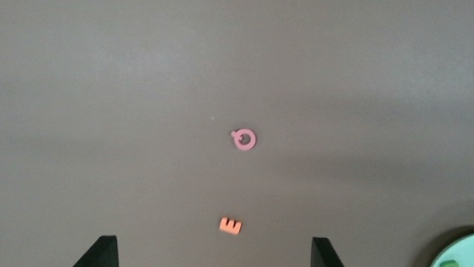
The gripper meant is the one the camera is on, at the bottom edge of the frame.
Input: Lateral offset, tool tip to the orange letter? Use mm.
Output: 2 millimeters to the right.
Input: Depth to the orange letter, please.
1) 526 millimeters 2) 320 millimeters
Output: 1
